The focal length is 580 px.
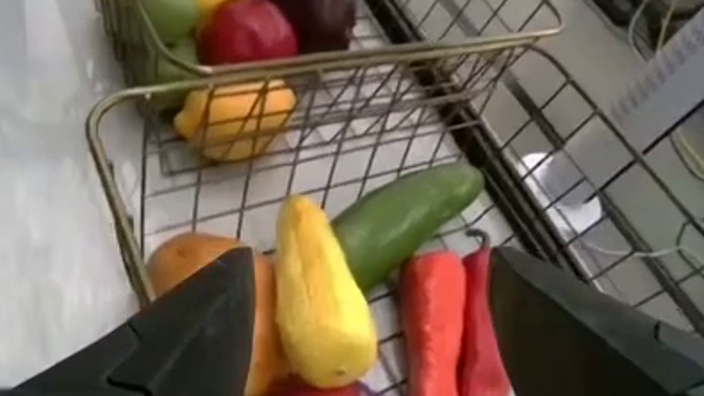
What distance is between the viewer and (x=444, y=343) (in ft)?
1.09

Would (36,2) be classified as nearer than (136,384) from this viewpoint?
No

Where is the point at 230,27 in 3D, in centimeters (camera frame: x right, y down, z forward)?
(-8.0, -11.2, 37.1)

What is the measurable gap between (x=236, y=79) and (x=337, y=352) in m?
0.14

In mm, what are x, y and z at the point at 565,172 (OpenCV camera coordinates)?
(628, -78, 1741)

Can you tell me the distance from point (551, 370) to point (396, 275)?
0.993 feet

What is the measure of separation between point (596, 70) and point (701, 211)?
0.71 m

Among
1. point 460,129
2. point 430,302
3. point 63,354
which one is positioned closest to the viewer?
point 63,354

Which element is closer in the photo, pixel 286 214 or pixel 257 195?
pixel 286 214

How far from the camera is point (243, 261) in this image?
0.10 meters

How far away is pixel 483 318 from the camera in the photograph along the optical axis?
352 millimetres

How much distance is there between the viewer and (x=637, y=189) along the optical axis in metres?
2.02

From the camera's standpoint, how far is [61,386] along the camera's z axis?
0.06 metres

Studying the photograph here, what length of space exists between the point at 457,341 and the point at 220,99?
0.661 feet

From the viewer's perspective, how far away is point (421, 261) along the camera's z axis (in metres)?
0.36

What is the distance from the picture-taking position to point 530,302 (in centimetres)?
9.0

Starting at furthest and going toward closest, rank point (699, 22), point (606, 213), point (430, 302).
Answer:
point (606, 213), point (699, 22), point (430, 302)

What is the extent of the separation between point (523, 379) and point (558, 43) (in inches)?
103.18

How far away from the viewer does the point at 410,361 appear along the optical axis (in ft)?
1.10

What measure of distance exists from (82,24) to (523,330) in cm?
42.3

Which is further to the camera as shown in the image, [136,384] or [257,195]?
[257,195]

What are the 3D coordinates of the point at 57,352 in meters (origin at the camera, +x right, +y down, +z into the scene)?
(-0.150, 0.078, 0.286)

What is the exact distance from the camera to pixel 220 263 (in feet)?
0.32
